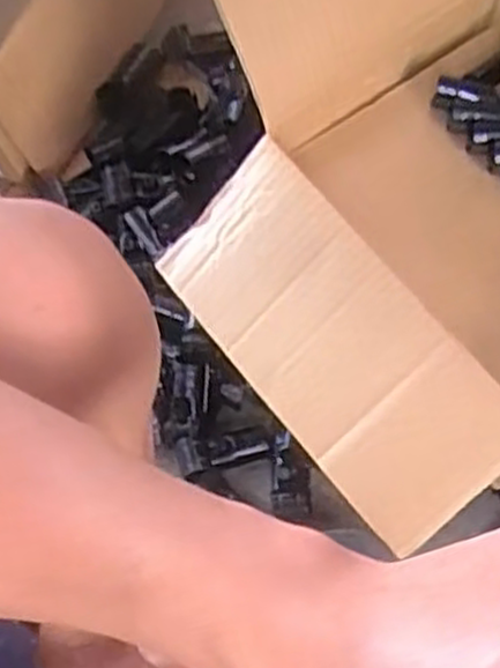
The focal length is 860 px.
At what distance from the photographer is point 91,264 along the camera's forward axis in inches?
14.89

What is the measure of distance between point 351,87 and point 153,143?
23.5 cm

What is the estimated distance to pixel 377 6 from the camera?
2.356 ft

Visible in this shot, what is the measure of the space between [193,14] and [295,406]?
0.523m

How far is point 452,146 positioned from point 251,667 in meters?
0.584

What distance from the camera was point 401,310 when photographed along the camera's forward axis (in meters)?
0.616

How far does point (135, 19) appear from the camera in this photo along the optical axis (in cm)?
96.1

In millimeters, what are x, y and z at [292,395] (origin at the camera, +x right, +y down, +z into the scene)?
(33, 47, 646)

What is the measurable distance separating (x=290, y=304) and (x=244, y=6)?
0.208 m

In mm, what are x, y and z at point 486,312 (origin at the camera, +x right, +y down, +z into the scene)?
(182, -16, 657)

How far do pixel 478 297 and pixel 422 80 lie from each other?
22.8cm

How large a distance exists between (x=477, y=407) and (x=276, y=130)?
0.275 m

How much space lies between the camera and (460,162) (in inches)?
28.99

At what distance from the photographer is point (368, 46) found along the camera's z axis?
2.397 ft

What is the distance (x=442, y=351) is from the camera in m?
0.596

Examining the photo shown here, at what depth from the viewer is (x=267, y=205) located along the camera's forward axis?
0.667 metres

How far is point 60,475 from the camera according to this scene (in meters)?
0.278

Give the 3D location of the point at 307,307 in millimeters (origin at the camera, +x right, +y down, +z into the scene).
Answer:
(44, -17, 647)
